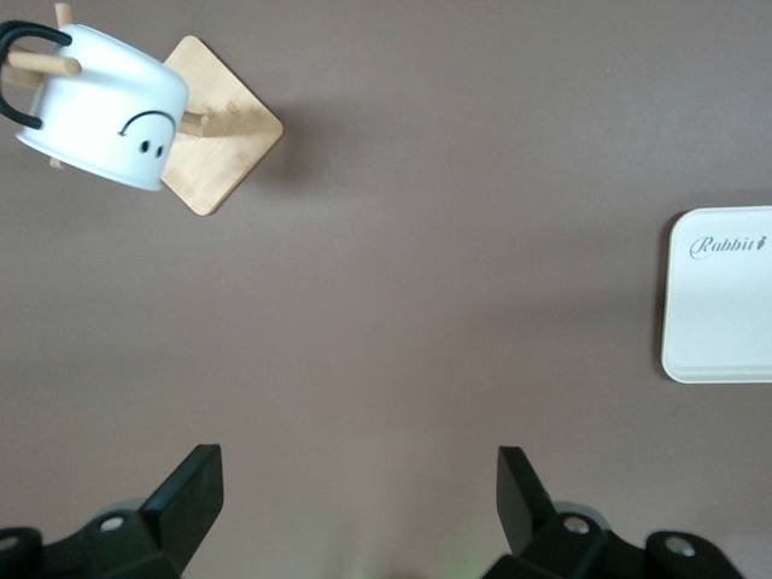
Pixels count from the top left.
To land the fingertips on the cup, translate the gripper 17.9 centimeters left, 16.6 centimeters up and 16.3 centimeters forward.
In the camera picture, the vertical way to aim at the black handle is up.
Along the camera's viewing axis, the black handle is 28.1 centimeters out.
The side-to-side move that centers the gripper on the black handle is 21.2 centimeters left.
